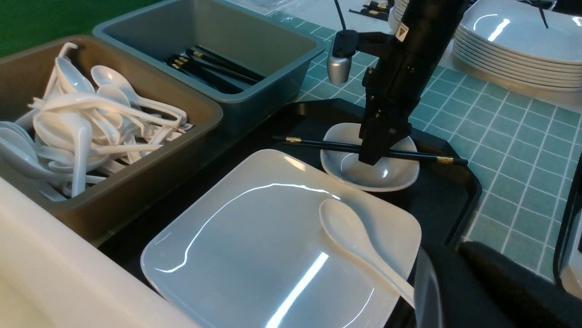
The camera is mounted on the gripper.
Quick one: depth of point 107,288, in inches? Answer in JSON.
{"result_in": 10.1}
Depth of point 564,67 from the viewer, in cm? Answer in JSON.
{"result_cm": 66.9}
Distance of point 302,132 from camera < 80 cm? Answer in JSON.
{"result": true}
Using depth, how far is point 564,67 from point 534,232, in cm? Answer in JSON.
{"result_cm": 33.3}
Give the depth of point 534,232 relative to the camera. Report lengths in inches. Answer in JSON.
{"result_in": 19.5}
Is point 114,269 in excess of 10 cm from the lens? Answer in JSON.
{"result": true}
